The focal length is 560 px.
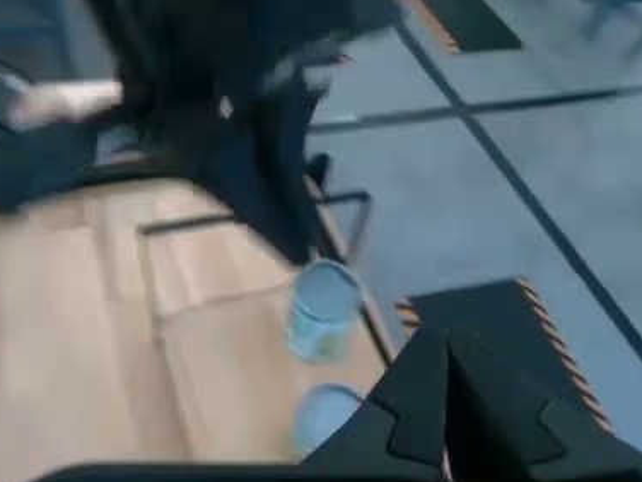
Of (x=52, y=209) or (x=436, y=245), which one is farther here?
(x=436, y=245)

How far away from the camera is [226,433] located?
495 mm

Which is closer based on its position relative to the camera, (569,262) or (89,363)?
(89,363)

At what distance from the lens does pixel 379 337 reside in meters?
0.595

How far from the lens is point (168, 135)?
0.666 feet

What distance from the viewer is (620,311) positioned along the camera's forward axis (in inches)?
72.56

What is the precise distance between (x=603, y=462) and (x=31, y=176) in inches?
7.11

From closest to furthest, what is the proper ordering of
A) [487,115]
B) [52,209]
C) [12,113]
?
[52,209] < [12,113] < [487,115]

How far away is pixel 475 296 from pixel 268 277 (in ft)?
4.064

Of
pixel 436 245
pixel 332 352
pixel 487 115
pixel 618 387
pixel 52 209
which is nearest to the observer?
pixel 332 352

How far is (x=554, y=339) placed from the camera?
1690 mm

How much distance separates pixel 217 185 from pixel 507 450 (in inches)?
7.12

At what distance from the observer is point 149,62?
0.197m

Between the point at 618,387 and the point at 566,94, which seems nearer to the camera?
the point at 618,387

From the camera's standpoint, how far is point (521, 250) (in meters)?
1.952

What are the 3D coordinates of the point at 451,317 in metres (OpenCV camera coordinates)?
(0.409, 0.236, 1.683)

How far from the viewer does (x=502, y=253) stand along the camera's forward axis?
1.926 m

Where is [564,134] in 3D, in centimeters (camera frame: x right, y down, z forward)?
(112.5, -49.4, 245.9)

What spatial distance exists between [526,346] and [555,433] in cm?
173.5

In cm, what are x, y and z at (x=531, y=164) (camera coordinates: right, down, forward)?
(89.6, -32.3, 227.1)

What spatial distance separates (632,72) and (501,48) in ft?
2.645

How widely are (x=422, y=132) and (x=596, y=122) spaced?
3.161ft

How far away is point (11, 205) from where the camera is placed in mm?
183
